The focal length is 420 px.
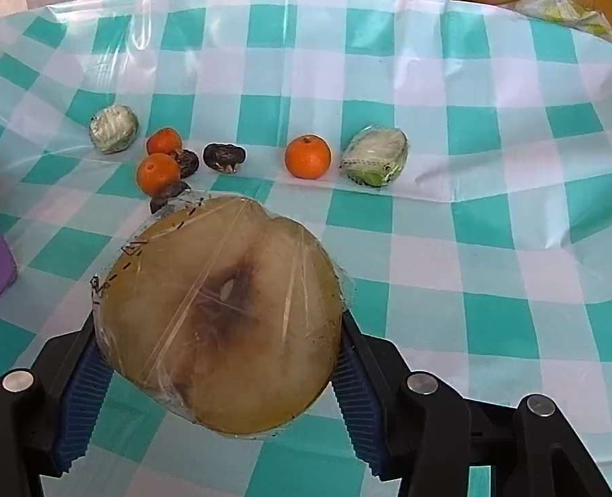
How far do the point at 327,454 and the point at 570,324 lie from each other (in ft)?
0.677

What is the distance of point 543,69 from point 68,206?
0.523 metres

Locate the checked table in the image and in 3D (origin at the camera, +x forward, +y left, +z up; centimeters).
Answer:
[525, 222], at (34.4, -20.0, 1.7)

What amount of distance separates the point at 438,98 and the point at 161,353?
412 mm

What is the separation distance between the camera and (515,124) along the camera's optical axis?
1.265 feet

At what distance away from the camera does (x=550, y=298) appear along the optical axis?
0.966ft

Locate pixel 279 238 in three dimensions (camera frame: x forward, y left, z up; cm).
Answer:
(11.1, 0.7, 0.3)

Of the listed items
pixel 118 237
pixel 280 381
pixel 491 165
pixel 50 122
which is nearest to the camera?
pixel 280 381

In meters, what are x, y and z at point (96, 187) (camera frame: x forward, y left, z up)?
(0.388, 0.212, 0.060)

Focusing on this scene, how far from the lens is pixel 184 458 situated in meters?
0.200

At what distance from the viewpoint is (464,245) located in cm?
34.1

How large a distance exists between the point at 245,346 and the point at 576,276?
0.324m

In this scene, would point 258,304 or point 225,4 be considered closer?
point 258,304

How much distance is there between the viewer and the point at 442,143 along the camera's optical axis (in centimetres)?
40.8

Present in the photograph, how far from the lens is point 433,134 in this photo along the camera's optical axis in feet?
1.353

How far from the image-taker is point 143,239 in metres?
0.106

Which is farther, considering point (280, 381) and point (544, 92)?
point (544, 92)

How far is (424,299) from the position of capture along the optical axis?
0.972ft
